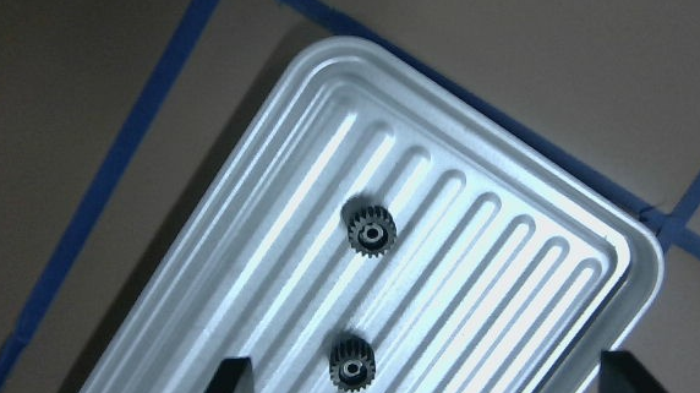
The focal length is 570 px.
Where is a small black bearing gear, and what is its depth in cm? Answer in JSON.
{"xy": [371, 227], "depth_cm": 24.6}
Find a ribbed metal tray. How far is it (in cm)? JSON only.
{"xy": [515, 273], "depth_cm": 26.5}
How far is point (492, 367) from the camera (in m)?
0.274
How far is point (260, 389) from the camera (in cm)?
27.0
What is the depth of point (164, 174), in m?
0.250
